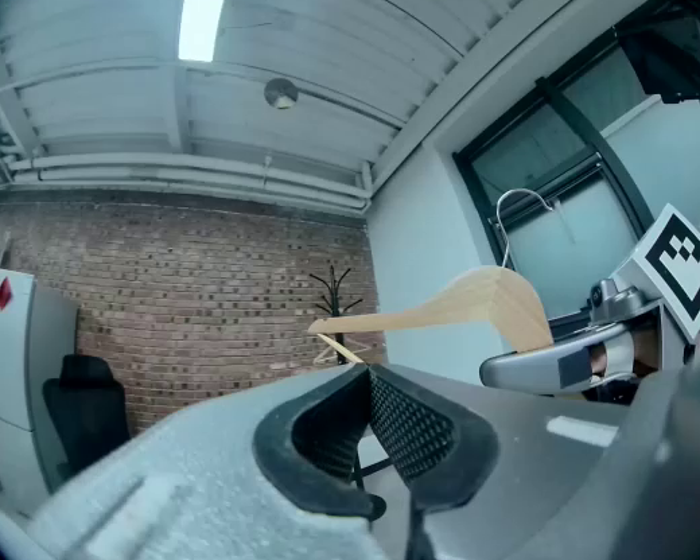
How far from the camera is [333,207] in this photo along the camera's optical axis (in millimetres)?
1958

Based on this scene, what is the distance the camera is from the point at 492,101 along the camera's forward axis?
3.031 feet

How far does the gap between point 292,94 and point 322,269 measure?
1.364 meters

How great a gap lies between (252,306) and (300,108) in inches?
62.74

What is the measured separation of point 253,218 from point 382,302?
4.735 feet

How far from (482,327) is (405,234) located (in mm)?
976

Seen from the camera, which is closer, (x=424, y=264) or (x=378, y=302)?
(x=424, y=264)

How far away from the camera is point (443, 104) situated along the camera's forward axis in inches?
42.60

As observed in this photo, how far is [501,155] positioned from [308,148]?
1.645 metres

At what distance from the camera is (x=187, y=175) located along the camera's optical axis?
4.129ft

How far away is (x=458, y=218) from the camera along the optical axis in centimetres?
120.9

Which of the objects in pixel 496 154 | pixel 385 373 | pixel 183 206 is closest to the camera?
pixel 385 373

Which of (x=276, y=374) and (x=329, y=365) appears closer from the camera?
(x=276, y=374)

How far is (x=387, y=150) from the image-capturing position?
1.697 meters

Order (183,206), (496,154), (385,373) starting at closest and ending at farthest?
(385,373) → (496,154) → (183,206)

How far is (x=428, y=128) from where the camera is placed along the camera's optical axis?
1275 mm

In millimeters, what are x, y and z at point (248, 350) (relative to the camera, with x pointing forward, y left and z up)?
(1397, 752, -526)

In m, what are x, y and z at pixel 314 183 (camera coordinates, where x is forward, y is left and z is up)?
(1.590, 0.306, 0.804)

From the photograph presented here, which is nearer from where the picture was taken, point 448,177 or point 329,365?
point 448,177

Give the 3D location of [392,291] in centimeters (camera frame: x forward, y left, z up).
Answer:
(184.0, -38.9, -10.7)

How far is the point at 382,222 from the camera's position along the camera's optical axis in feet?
6.531

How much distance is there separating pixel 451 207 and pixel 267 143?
5.381ft

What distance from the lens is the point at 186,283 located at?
1.320 meters
